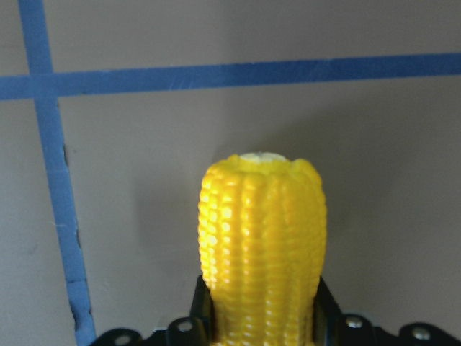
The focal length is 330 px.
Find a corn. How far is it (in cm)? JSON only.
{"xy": [263, 209], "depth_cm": 11.7}
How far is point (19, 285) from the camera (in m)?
0.16
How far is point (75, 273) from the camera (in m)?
0.16
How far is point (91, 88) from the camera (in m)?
0.14
